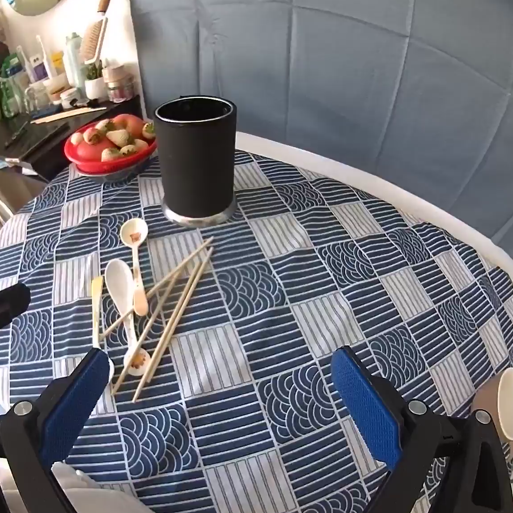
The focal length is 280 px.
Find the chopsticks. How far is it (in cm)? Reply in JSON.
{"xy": [175, 316], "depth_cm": 30.7}
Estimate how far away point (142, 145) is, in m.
0.43
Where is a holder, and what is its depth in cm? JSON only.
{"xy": [197, 154], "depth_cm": 30.7}
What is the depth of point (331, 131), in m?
0.45
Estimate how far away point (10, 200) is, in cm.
87.0
